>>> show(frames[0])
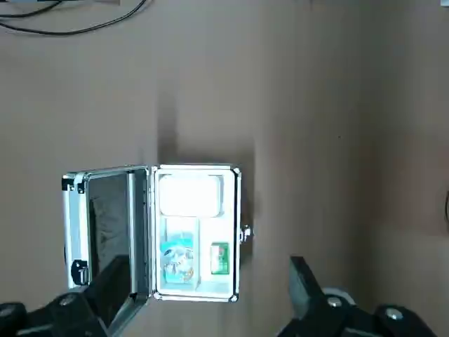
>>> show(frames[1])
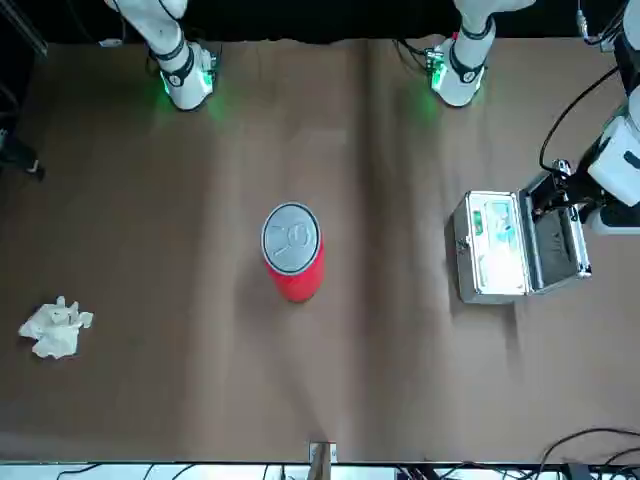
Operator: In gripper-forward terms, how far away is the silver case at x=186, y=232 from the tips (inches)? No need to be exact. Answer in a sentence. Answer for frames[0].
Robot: The remaining forward travel before the fingers are even with the silver case at x=186, y=232 is 14 inches.
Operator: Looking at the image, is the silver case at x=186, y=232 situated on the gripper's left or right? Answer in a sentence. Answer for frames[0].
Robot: To grasp the silver case at x=186, y=232, the jaws have to slide left.
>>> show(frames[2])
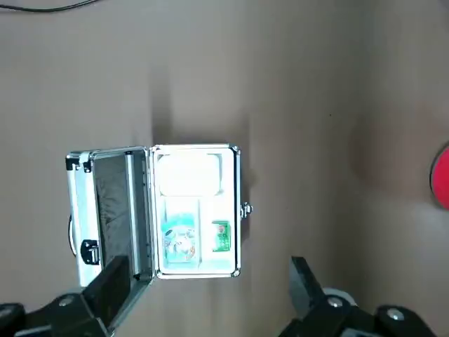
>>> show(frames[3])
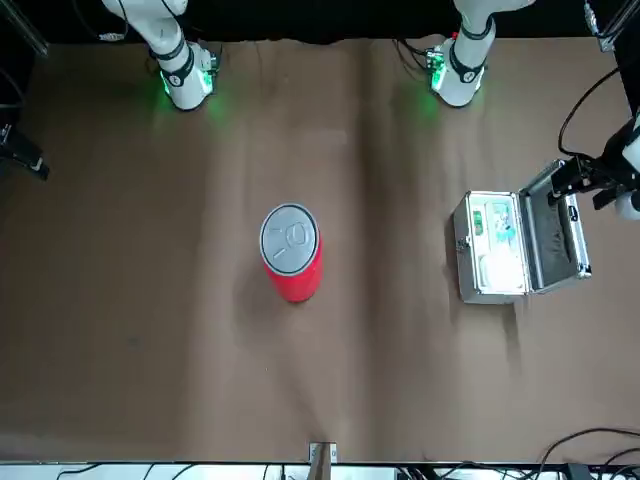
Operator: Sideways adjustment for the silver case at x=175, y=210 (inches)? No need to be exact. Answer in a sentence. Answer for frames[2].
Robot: For the fingers to line up with the silver case at x=175, y=210, the hand should shift 4 inches to the left.
